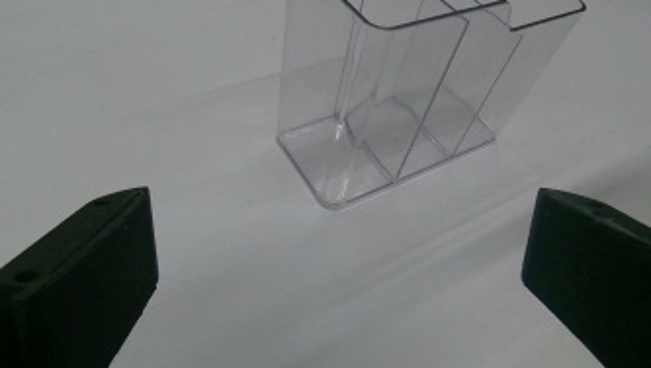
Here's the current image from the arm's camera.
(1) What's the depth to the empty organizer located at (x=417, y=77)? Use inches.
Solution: 6.4 in.
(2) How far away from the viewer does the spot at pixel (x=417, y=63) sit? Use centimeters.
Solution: Close to 15.7 cm.
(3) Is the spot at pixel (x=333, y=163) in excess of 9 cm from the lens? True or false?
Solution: True
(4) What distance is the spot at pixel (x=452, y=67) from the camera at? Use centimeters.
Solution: 17.3 cm or so.
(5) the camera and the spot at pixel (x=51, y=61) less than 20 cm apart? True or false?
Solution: False
